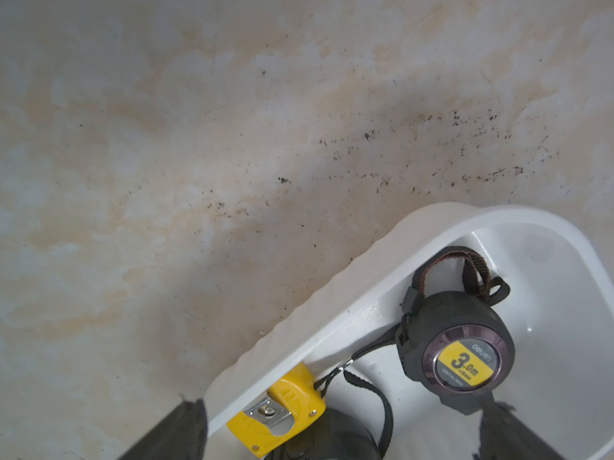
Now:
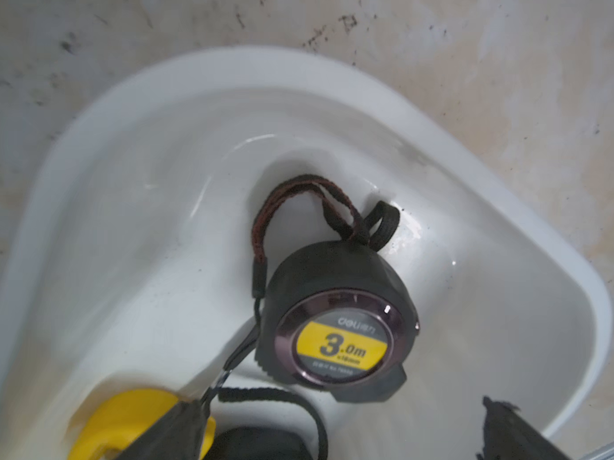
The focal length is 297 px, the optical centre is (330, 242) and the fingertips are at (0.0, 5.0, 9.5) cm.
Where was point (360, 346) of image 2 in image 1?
[476, 367]
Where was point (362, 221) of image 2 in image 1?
[487, 286]
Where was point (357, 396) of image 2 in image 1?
[455, 404]
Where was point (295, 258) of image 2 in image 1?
[443, 297]
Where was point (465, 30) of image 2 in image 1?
[579, 194]
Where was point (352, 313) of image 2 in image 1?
[483, 343]
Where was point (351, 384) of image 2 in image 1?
[457, 393]
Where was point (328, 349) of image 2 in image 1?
[456, 363]
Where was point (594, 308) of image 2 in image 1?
out of view
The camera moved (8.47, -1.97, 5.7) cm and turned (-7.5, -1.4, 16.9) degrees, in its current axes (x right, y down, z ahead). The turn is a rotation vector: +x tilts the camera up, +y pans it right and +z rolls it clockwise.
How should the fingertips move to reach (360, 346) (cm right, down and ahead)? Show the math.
Same point in image 1: (476, 367)
Lens distortion: small
Corrected for the turn = (476, 367) rotated by (7.5, 1.4, -16.9) degrees = (504, 278)
Parallax in x = 504 - 360 = 144 px
Pixels from centre = 504 - 330 = 174 px
Depth = (focal length * move right - pixels from centre * move ahead) / parallax = (297 * 8.47 - 174 * 5.7) / 144 = (2515.59 - 991.8) / 144 = 1523.79 / 144 = 10.6 cm
Right of the camera: about 1.1 cm
Down from the camera: about 3.5 cm
From the fingertips = (right, down, depth) - fingertips = (1.1, 3.5, 10.6) - (0.0, 5.0, 9.5) = (1.1, -1.5, 1.1) cm
Between the fingers? no
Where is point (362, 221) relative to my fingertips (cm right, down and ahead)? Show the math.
Same point in image 1: (487, 286)
Lens distortion: small
Corrected for the turn = (487, 286) rotated by (7.5, 1.4, -16.9) degrees = (497, 199)
Parallax in x = 497 - 362 = 135 px
Pixels from centre = 497 - 330 = 167 px
Depth = (focal length * move right - pixels from centre * move ahead) / parallax = (297 * 8.47 - 167 * 5.7) / 135 = (2515.59 - 951.9) / 135 = 1563.69 / 135 = 11.6 cm
Right of the camera = (x - centre x) * depth / focal length = (362 - 330) * 11.6 / 297 = 1.2 cm
Down from the camera = (y - centre y) * depth / focal length = (221 - 242) * 11.6 / 297 = -0.8 cm
From the fingertips = (right, down, depth) - fingertips = (1.2, -0.8, 11.6) - (0.0, 5.0, 9.5) = (1.2, -5.8, 2.1) cm
Between the fingers? no
